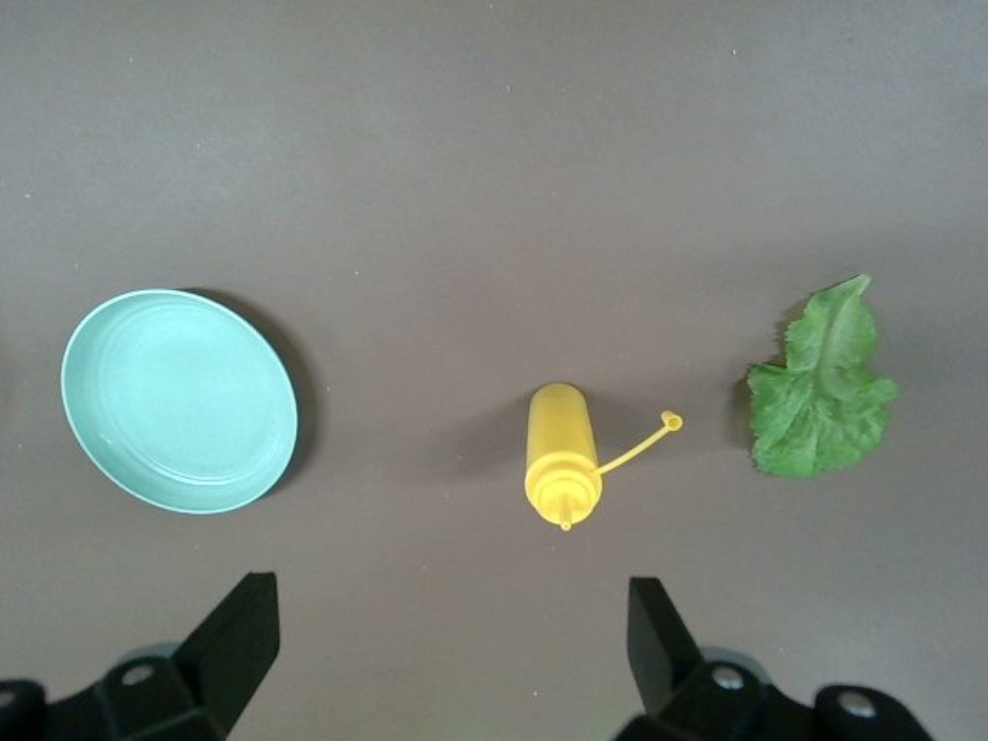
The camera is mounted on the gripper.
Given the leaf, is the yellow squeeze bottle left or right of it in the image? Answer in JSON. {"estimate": "left"}
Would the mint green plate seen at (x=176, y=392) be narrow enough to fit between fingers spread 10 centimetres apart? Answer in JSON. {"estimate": false}
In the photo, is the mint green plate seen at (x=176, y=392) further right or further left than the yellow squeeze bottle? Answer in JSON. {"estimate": "left"}
